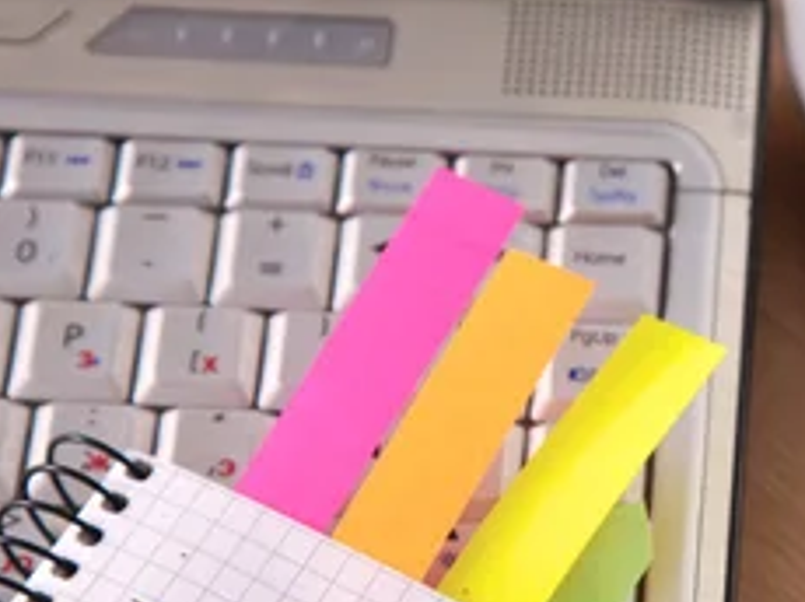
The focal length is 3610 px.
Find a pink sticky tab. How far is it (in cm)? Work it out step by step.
Location: (379, 351)
Edges: (278, 509), (484, 190)
Span in the image = sqrt((484 - 278)^2 + (509 - 190)^2) = 380 px
Physical span ≈ 5.6 cm
Depth = focal length * physical span / span in the image = 3610 * 5.6 / 380 = 53.2 cm
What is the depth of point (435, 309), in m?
0.537
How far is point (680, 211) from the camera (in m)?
0.578
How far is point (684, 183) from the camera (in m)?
0.581
